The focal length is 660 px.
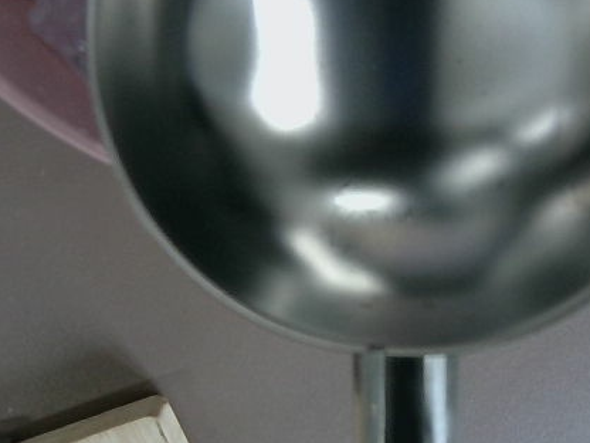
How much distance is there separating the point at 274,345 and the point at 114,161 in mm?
159

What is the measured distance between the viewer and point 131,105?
107 mm

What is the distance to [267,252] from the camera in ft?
0.379

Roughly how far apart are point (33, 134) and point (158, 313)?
76mm

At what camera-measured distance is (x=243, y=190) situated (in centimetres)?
11.6

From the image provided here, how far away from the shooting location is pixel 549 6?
0.380 ft

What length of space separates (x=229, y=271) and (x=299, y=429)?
16.8 centimetres

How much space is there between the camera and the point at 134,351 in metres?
0.253

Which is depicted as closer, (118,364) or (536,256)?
(536,256)

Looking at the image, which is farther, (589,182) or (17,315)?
(17,315)

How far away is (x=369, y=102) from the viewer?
0.388 ft

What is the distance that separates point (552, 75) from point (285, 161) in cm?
5.0

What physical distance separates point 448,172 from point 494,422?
7.08 inches

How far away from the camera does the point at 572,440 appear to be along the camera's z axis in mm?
265

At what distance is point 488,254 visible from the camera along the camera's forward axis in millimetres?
116

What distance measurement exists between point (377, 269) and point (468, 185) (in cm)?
2.3

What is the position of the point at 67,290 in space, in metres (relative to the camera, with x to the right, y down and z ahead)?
(-0.083, 0.025, 0.246)

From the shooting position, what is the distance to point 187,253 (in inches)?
4.35

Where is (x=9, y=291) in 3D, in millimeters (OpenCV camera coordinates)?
(-104, 26, 246)

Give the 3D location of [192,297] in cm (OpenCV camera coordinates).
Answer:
(-3.8, 2.8, 24.7)

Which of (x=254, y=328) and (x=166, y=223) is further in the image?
(x=254, y=328)
